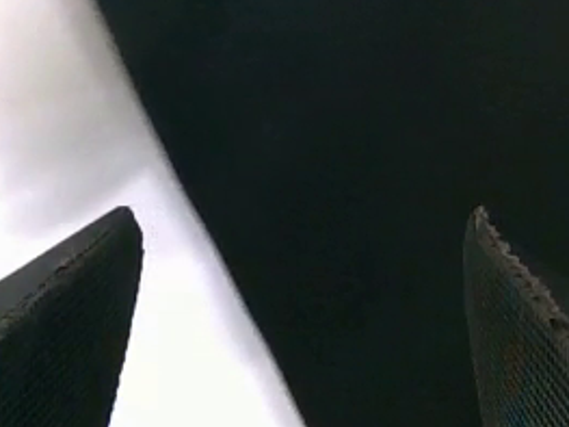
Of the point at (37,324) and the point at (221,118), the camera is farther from the point at (221,118).
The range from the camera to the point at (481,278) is 12.1 centimeters.
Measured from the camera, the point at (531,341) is 9.2 centimeters away.
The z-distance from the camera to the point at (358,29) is 18.5 centimeters.
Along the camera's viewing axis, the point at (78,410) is 11.5 centimeters out.
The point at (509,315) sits 10.2 centimeters from the camera.
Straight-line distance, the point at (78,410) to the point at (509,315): 5.7 centimeters.
